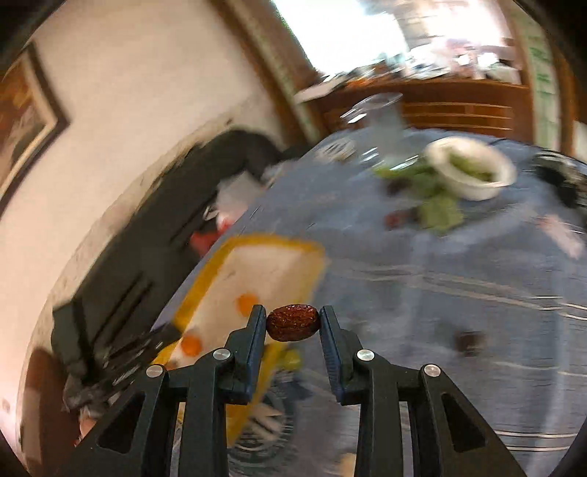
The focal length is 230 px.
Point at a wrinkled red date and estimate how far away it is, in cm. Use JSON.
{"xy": [292, 323], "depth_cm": 12.3}
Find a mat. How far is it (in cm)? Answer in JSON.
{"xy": [272, 264], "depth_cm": 37.3}
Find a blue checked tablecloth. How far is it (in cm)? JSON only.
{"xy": [459, 286], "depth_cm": 20.6}
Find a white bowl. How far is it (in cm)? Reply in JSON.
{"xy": [473, 169], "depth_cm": 25.6}
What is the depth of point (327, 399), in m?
0.20
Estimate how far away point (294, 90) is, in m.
1.06
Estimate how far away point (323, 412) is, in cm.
18.6
